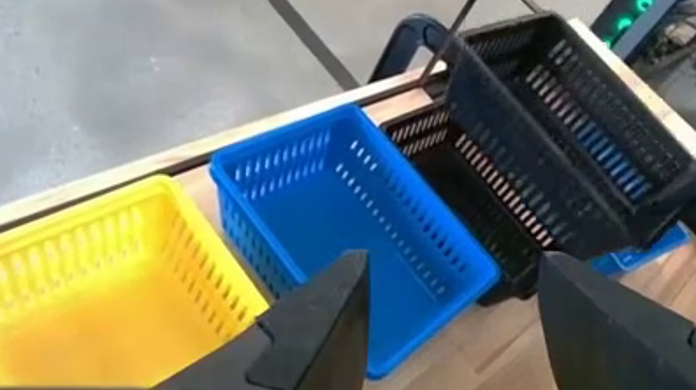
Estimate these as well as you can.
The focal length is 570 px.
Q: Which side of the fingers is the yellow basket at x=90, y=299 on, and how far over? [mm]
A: Left: 190 millimeters
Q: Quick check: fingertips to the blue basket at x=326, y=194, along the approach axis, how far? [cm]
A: About 29.3 centimeters
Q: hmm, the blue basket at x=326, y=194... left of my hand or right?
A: Left
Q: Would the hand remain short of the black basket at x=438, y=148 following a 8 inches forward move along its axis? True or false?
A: True
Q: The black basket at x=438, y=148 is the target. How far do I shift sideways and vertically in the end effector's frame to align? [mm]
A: Right: 11 millimeters, then down: 91 millimeters
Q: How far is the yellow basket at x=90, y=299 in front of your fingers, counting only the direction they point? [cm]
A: About 17.5 centimeters
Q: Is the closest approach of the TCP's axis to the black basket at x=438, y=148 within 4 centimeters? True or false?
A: False
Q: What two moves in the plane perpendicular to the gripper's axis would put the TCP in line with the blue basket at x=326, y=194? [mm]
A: Left: 75 millimeters, then down: 96 millimeters
